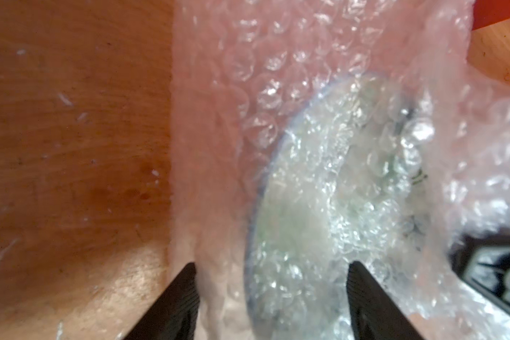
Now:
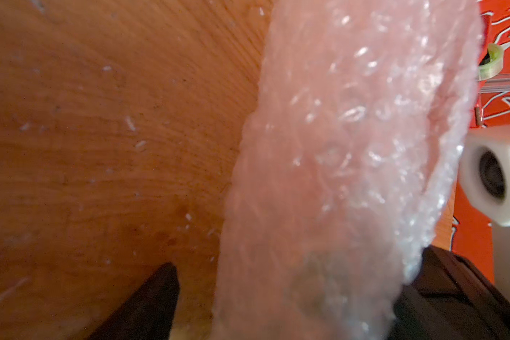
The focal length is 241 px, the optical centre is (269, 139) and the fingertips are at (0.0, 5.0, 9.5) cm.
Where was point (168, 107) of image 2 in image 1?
[100, 75]
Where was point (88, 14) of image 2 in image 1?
out of view
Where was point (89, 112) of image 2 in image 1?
[19, 97]
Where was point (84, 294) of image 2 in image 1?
[73, 245]
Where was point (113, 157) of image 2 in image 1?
[59, 133]
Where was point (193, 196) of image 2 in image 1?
[155, 154]
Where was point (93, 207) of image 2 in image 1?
[55, 178]
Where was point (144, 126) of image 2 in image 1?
[80, 99]
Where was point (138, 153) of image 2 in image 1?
[82, 125]
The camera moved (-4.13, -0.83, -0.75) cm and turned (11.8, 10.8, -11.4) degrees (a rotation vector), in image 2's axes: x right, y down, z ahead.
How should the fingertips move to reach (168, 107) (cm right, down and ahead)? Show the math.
Same point in image 1: (100, 75)
Lens distortion: small
Corrected for the turn = (100, 75) rotated by (-11.8, -10.8, 11.4) degrees = (47, 80)
Shift in x = 47 - 168 = -121 px
Pixels from centre = 47 - 269 = -222 px
Depth = (focal length · move right - pixels from centre · move ahead) / shift = (241 · (-4.13) - (-222) · (-0.75)) / (-121) = (-995.33 - 166.5) / (-121) = -1161.83 / (-121) = 9.6 cm
Right of the camera = (x - centre x) · depth / focal length = (168 - 269) · 9.6 / 241 = -4.0 cm
Down from the camera = (y - centre y) · depth / focal length = (107 - 139) · 9.6 / 241 = -1.3 cm
Offset = (right, down, depth) - fingertips = (-4.0, -1.3, 9.6) - (0.0, 5.0, 9.5) = (-4.0, -6.3, 0.1) cm
Between the fingers? no
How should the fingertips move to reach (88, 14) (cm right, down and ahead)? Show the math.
Same point in image 1: out of view, so can't triangulate
Depth by eye ≈ 7.6 cm
Right of the camera ≈ -5.7 cm
Down from the camera ≈ -3.7 cm
Offset = (right, down, depth) - fingertips = (-5.7, -3.7, 7.6) - (0.0, 5.0, 9.5) = (-5.7, -8.7, -1.9) cm
Between the fingers? no
